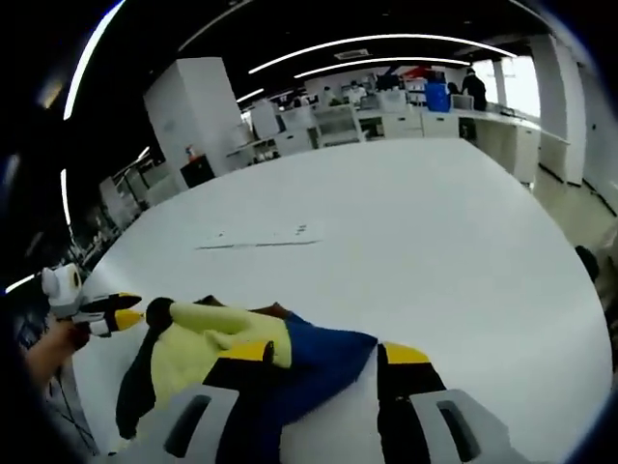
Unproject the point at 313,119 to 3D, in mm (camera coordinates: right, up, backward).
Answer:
(-79, 1359, -1843)

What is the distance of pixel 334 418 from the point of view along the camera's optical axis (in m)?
0.129

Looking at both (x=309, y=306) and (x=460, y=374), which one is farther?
(x=309, y=306)

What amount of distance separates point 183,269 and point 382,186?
0.462 meters

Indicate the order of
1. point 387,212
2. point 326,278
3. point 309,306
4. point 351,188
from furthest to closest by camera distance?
point 351,188, point 387,212, point 326,278, point 309,306

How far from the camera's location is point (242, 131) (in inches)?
82.73

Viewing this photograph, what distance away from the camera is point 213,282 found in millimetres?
307

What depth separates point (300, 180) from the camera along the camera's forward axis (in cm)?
55.2

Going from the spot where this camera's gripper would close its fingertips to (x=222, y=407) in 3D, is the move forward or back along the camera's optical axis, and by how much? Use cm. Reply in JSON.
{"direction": "back", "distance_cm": 8.1}

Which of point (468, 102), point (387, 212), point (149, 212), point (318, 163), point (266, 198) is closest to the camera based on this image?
point (387, 212)

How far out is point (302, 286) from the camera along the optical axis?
0.255 metres

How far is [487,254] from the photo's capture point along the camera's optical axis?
0.204 m

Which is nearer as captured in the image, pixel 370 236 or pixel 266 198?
pixel 370 236

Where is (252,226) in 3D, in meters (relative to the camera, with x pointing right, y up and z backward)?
(-0.144, 0.047, -0.415)

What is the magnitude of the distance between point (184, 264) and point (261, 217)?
20.7 centimetres

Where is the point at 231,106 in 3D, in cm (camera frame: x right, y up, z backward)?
(-140.0, 222.2, -241.0)

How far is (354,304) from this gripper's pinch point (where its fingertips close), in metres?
0.091

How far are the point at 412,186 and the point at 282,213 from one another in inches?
10.96

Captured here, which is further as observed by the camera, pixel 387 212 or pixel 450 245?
pixel 387 212

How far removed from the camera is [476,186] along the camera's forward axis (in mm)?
324

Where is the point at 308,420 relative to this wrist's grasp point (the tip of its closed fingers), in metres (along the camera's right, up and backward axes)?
(-0.022, -0.092, -0.002)

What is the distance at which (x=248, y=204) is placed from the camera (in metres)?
0.523

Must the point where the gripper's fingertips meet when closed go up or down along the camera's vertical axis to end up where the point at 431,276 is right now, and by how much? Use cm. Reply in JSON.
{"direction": "up", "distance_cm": 2.3}

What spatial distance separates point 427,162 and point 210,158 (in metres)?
2.676

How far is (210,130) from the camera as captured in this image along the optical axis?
2128 mm

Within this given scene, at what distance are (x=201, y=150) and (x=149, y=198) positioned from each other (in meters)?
1.144

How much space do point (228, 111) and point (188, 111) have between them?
0.722 metres
